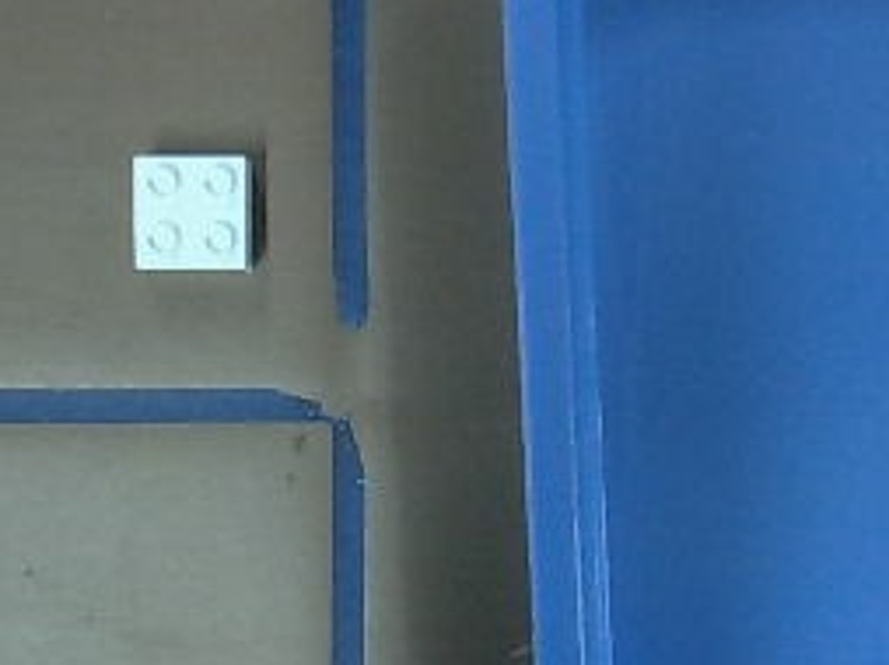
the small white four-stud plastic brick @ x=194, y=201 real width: 0.034 m.
